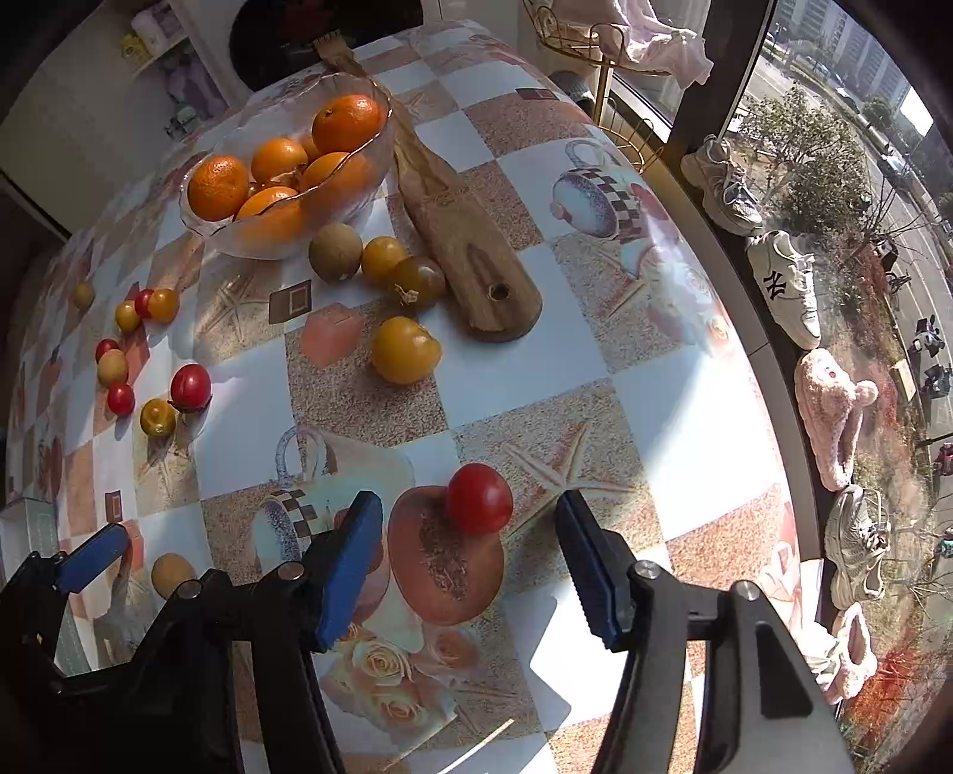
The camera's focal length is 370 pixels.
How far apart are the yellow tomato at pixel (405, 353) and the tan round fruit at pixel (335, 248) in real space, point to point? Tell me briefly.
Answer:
roughly 2.4 inches
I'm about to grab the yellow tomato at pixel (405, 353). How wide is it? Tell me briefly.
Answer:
1.0 inches wide.
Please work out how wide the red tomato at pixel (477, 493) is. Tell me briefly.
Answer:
Roughly 0.9 inches.
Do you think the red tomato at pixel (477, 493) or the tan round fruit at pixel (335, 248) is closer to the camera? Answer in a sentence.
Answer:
The red tomato is closest.
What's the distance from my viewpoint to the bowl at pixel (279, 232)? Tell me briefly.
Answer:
5.2 inches from the camera.
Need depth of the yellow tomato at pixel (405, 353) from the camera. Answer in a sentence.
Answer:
The camera is 4.9 inches from the yellow tomato at pixel (405, 353).
